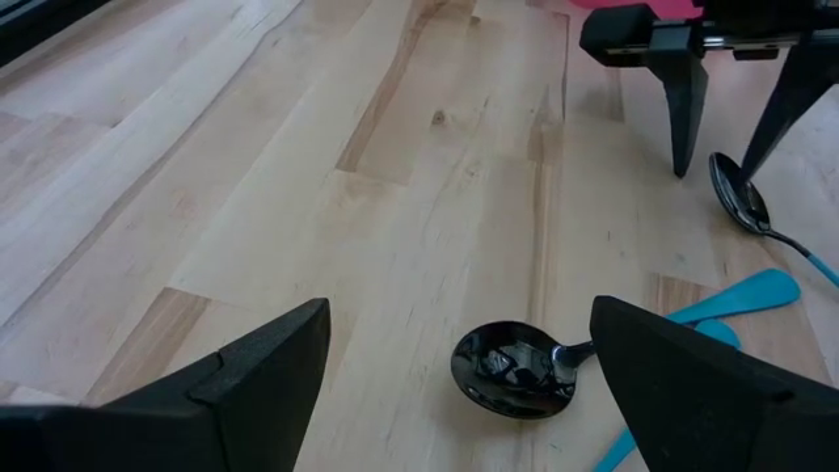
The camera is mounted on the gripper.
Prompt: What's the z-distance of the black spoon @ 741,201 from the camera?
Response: 24.4 centimetres

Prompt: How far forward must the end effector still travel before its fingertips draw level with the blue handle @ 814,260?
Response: 11.6 centimetres

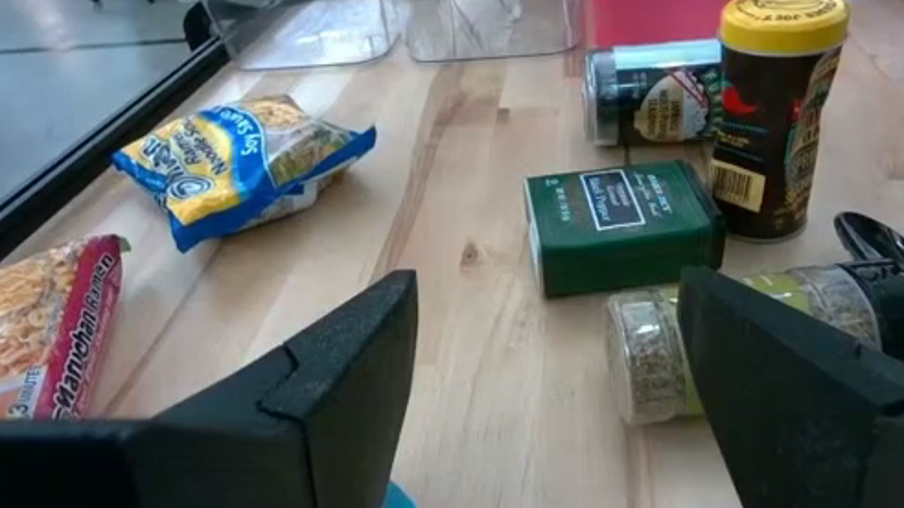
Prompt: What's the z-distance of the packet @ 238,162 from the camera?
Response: 33.1 centimetres

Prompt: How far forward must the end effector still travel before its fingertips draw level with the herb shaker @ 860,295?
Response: 7.6 centimetres

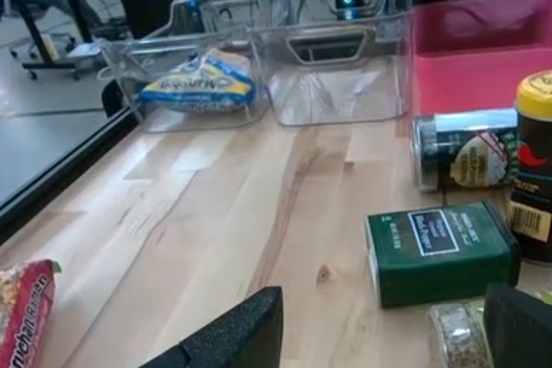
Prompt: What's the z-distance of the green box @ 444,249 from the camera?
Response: 26.0 centimetres

